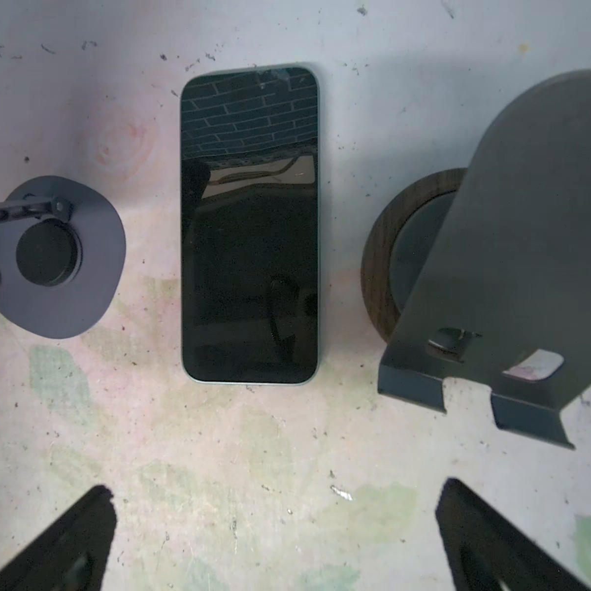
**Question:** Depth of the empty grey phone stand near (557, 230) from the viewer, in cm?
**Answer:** Somewhere near 8.7 centimeters.

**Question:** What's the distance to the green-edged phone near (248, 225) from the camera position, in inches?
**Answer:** The camera is 6.6 inches from the green-edged phone near (248, 225).

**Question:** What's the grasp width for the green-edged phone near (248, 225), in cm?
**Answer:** 7.0 centimeters wide.

